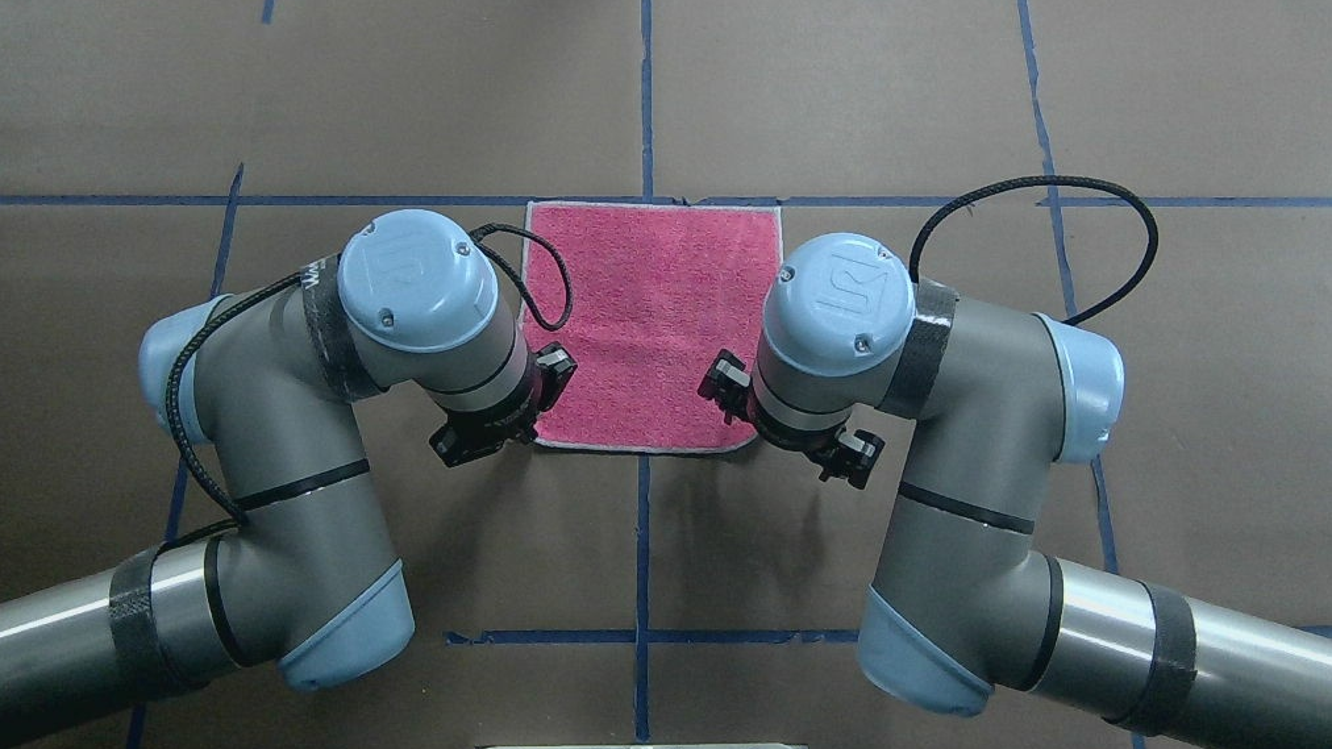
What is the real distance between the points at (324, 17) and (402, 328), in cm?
62.4
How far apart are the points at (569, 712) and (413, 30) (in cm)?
68.6
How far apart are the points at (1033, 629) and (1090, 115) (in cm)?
63.3
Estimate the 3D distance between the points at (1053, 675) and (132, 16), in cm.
104.1
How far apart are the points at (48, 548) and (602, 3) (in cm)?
72.5
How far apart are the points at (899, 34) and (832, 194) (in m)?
0.21
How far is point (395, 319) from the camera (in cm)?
47.6
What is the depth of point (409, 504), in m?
0.79
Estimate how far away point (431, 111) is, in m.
0.93
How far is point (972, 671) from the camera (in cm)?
48.1
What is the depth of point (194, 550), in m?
0.50
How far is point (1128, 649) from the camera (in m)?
0.47
